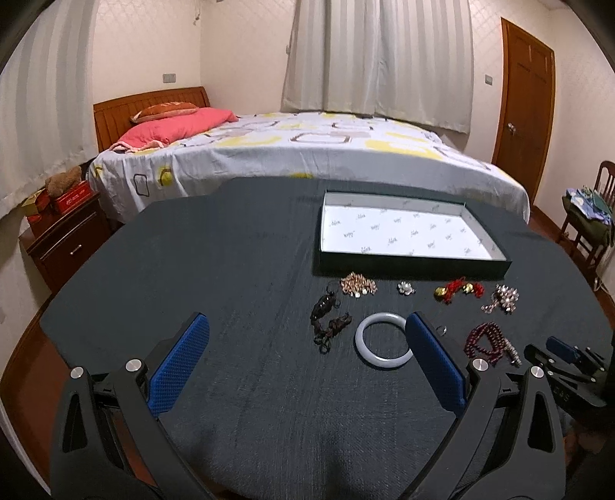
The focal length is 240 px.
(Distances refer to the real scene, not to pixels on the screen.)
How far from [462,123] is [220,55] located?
2.314 metres

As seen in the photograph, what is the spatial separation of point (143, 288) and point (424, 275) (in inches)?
16.35

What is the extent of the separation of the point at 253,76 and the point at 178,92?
2.263 feet

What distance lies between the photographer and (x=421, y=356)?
8.6cm

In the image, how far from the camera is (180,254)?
355 millimetres

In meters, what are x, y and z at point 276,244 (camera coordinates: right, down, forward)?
(-0.051, -0.007, 0.379)

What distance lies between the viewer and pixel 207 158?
0.742m

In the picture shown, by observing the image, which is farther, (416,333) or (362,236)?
(362,236)

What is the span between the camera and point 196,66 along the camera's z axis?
160.0cm

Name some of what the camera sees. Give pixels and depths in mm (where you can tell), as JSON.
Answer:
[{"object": "pale bangle", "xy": [383, 340]}, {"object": "nightstand", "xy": [62, 239]}, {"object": "open white-lined box", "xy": [408, 265], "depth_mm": 306}, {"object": "bed", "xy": [308, 154], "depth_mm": 686}, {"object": "table", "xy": [192, 269], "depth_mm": 326}]

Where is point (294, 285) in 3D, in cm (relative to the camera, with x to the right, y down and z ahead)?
(-1.8, 4.8, 30.4)

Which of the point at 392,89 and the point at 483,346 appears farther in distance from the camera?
the point at 392,89

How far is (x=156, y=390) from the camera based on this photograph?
5.7cm

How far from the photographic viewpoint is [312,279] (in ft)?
1.032

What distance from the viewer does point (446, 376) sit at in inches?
2.53

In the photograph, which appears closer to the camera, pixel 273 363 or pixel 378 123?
pixel 273 363

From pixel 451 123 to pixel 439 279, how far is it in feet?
6.496

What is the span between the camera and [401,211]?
47.1 cm
